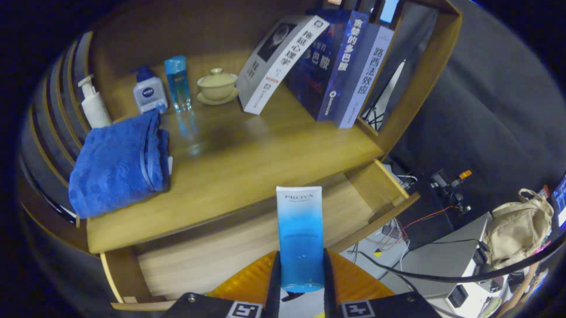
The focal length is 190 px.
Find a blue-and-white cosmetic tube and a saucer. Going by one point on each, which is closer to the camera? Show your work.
Blue-and-white cosmetic tube: at (297, 199), depth ≈ 16.4 cm
Saucer: at (204, 100), depth ≈ 32.4 cm
Compare the depths: 16.4 < 32.4
Answer: blue-and-white cosmetic tube
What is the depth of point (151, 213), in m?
0.19
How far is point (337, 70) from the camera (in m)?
0.26
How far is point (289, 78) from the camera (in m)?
0.40
